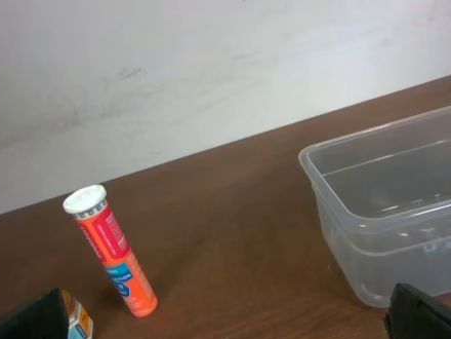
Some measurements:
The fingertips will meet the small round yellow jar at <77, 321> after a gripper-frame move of 136 mm to the left, 165 mm down and 140 mm forward.
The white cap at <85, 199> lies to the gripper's left.
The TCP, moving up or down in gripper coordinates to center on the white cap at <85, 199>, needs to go 52 mm down.
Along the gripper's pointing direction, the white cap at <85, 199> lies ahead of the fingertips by 159 mm.
